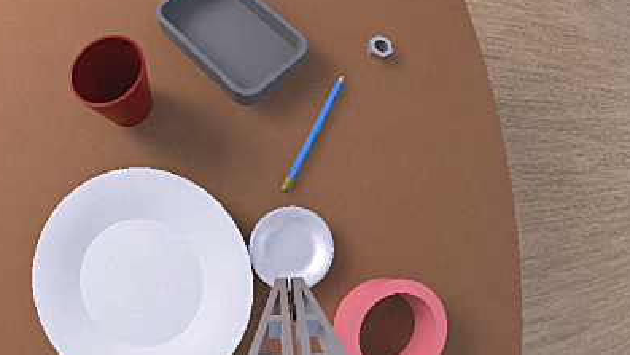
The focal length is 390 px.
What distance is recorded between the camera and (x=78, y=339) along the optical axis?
0.987 feet

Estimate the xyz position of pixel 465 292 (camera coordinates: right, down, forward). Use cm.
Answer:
(16.8, 12.4, 39.3)

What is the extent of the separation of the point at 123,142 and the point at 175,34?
128 mm

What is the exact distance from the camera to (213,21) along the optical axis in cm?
40.8

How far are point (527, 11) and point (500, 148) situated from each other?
4.201 feet

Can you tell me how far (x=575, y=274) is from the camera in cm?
111.3

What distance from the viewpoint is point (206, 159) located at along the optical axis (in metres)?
0.375

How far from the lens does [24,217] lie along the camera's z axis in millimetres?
325

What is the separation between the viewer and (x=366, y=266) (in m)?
0.380

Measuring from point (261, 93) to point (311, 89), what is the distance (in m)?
0.059

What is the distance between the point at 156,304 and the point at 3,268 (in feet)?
0.599

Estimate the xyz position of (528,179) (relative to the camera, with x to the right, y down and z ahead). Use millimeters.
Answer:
(710, 7, 1149)

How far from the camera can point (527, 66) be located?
4.132 ft

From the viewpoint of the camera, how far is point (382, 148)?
1.347 ft
